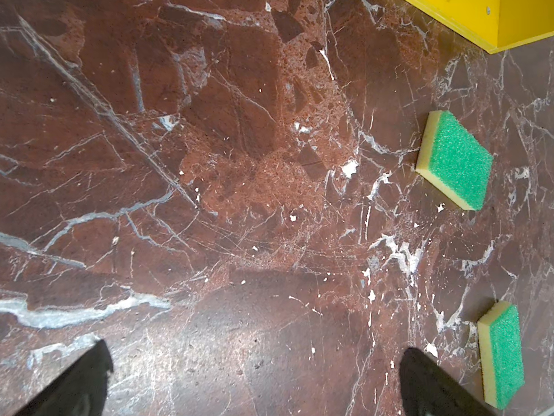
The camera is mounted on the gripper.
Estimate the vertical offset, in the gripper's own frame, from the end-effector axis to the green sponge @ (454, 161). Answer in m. Down: 0.041 m
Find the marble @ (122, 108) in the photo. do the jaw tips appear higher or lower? Lower
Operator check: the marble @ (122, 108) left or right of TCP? Left
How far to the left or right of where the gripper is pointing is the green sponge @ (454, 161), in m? Right: 0.227 m
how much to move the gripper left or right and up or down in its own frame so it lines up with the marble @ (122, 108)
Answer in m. Left: 0.081 m; up: 0.044 m
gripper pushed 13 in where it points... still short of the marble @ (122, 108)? No
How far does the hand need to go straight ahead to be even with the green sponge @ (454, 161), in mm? 258 mm
